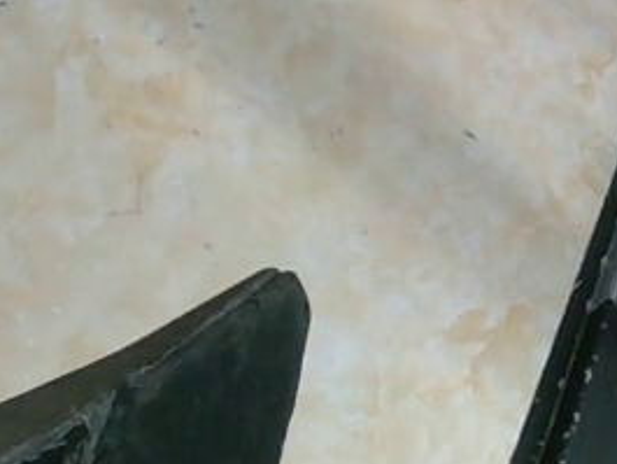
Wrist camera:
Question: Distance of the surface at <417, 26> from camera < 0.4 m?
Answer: No.

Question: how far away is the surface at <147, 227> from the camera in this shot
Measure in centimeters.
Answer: 40.9 cm.

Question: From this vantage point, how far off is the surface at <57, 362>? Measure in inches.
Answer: 14.7 in.

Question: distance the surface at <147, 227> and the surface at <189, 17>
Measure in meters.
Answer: 0.105 m.

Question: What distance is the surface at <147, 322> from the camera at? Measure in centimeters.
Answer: 39.3 cm.

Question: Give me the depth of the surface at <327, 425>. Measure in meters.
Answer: 0.406 m.

